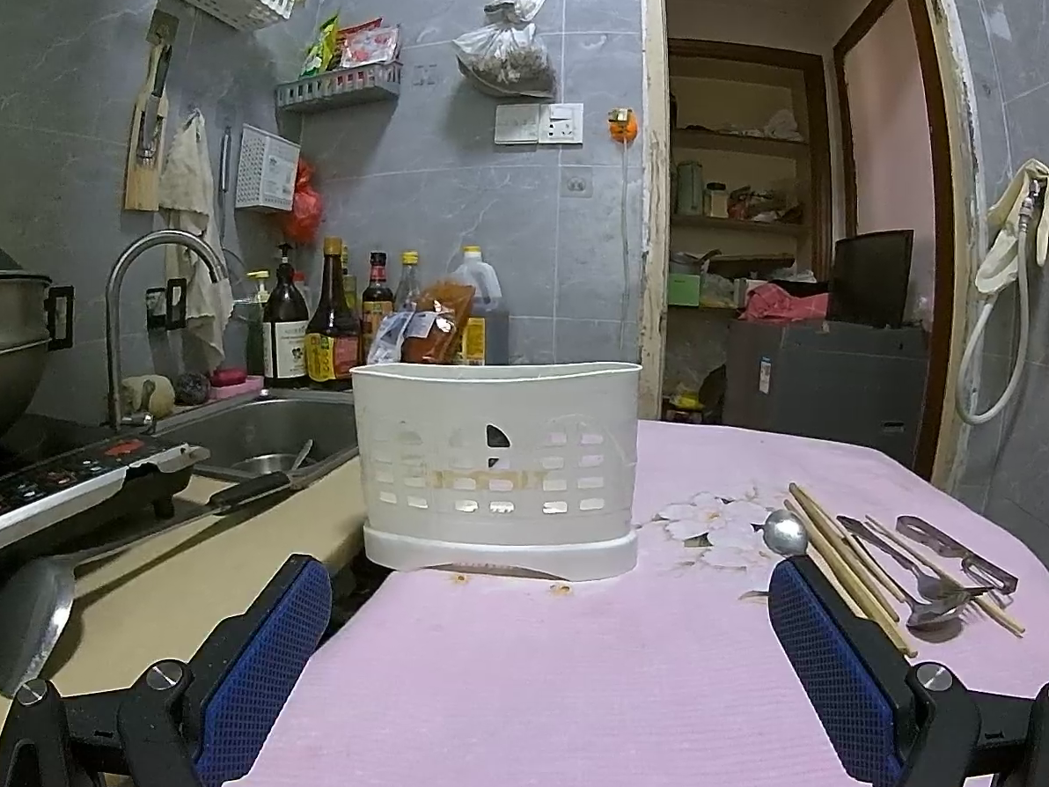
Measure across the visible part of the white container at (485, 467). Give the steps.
Physical span ≈ 17.7 cm
Edge pixels: (362, 471), (634, 471)
Span in the image = 634 - 362 = 272 px
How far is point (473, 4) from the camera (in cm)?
91.0
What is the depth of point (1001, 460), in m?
0.871
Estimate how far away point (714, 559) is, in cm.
34.3
